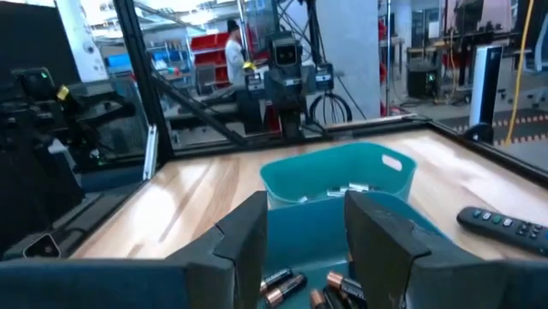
measured depth of point (371, 146)	460 mm.
viewer distance to point (419, 79)	4085 mm.
point (201, 143) depth (from camera)	862 mm.
foreground pick, point (275, 240) vs point (116, 196)	Point (275, 240).
